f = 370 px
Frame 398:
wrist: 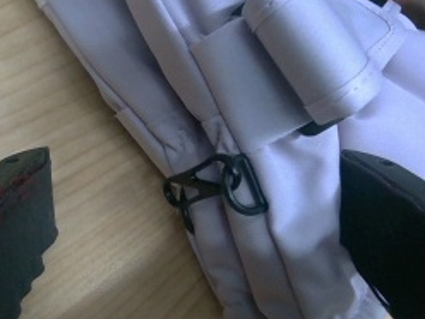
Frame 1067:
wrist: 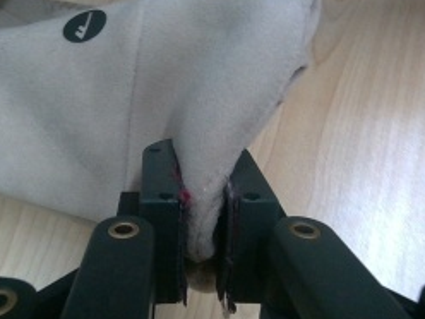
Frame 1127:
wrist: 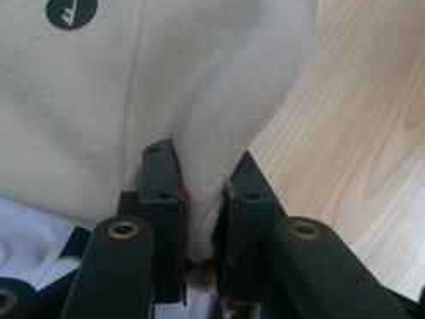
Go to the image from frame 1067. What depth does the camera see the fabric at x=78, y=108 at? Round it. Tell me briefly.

Roughly 10 centimeters.

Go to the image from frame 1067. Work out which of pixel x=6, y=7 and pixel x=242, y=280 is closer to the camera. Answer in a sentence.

Pixel x=242, y=280 is in front.

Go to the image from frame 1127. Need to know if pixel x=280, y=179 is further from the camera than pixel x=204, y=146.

Yes.

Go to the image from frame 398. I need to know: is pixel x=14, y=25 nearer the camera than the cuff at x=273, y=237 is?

No.

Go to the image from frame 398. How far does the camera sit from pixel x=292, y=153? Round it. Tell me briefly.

Estimated at 9 centimeters.

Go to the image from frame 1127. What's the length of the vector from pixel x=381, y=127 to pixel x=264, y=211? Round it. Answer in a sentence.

I'd say 19 centimeters.

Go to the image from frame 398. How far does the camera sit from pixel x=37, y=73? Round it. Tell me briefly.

About 11 centimeters.

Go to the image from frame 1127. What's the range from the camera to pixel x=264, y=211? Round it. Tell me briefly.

About 8 centimeters.

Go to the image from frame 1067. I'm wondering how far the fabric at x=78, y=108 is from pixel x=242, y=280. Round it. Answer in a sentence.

My estimate is 7 centimeters.

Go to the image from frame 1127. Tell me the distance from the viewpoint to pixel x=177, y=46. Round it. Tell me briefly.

Roughly 10 centimeters.

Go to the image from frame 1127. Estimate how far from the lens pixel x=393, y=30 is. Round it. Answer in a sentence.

Its depth is about 26 centimeters.

